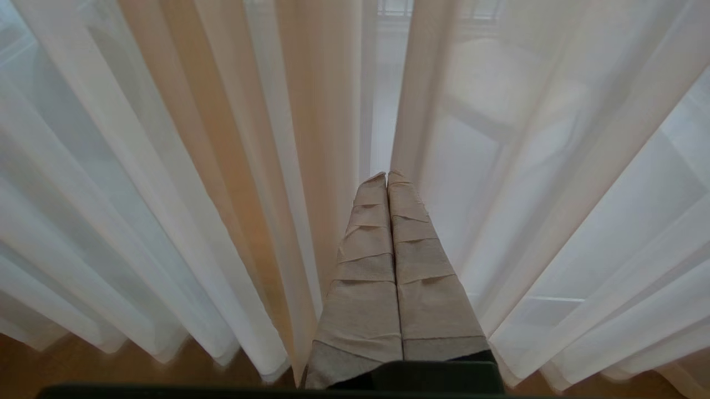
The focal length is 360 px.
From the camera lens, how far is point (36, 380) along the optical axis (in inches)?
41.80

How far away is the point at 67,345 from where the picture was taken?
1.119m

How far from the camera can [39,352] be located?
110.9 centimetres

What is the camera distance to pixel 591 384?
1007mm

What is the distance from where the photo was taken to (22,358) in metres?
1.099

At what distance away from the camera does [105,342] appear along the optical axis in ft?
3.584

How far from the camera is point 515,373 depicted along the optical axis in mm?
1014

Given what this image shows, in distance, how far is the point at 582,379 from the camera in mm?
984

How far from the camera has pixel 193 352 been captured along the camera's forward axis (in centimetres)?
111.2
